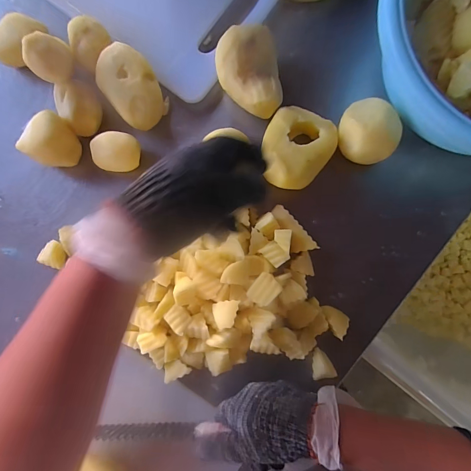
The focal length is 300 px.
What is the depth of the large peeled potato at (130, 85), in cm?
38.0
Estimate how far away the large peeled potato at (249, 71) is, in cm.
36.8
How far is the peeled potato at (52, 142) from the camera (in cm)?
38.4
